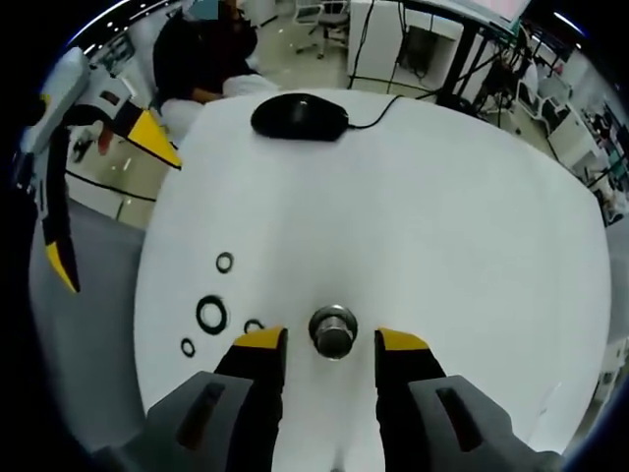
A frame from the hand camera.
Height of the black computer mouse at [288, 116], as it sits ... 1.3 inches
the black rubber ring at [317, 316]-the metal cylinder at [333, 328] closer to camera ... The metal cylinder
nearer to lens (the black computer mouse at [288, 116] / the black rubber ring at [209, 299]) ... The black rubber ring
